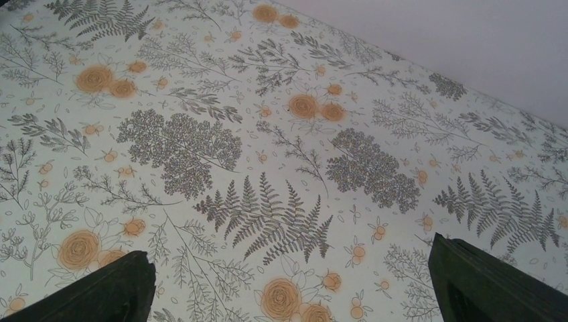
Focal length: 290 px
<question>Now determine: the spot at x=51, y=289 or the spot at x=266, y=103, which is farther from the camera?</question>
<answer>The spot at x=266, y=103</answer>
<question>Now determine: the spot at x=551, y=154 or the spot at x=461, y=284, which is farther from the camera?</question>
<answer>The spot at x=551, y=154</answer>
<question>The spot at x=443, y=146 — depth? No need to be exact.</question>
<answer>0.39 metres</answer>
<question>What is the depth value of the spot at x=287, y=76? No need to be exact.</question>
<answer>0.41 metres</answer>
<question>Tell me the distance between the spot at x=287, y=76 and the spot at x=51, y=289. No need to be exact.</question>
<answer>0.36 metres</answer>
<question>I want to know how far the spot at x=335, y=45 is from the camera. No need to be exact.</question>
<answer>0.44 metres</answer>
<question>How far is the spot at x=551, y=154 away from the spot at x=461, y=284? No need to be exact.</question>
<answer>0.45 metres</answer>
